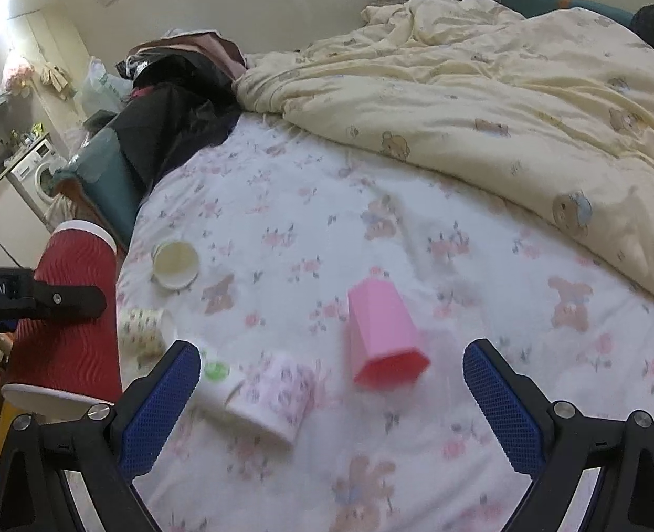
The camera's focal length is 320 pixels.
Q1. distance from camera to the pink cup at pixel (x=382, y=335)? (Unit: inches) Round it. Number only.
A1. 10

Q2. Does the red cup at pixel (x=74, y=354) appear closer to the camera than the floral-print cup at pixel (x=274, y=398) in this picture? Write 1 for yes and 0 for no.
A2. 1

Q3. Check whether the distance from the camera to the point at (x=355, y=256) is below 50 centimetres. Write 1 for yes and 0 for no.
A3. 1

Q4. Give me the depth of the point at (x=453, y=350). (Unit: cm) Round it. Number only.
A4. 28

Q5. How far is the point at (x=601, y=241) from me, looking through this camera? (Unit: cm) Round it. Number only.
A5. 25

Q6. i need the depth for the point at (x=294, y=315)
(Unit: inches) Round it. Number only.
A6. 14

